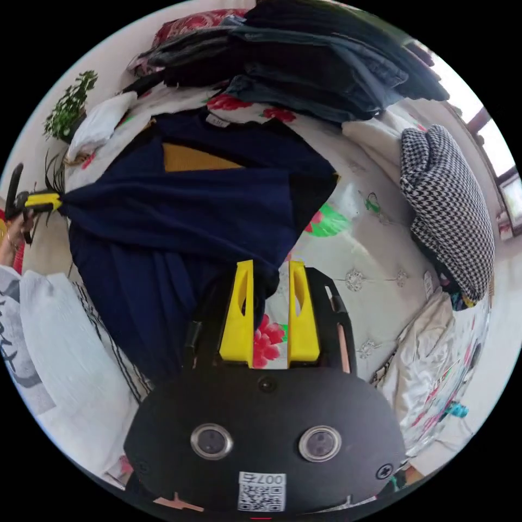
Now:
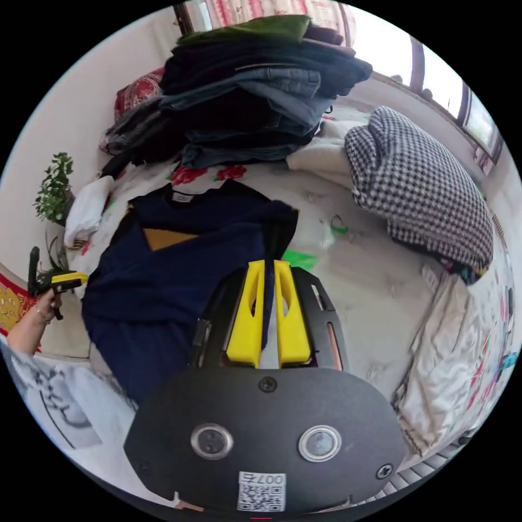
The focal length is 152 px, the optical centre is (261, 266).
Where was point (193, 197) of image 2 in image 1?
[230, 124]
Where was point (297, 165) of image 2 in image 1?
[350, 133]
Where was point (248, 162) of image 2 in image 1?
[299, 112]
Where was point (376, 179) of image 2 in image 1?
[425, 178]
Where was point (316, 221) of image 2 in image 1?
[354, 190]
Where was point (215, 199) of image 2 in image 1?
[255, 131]
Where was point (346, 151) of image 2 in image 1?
[402, 143]
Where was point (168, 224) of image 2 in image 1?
[198, 143]
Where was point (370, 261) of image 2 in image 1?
[390, 245]
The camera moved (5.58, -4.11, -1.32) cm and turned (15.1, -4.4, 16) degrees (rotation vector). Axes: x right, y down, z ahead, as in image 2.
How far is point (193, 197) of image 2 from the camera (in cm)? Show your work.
In image 1: (230, 124)
Lens distortion: too large to triangulate
Depth ≈ 34.5 cm
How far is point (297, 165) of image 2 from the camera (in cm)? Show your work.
In image 1: (350, 133)
Lens distortion: too large to triangulate
Depth ≈ 30.4 cm
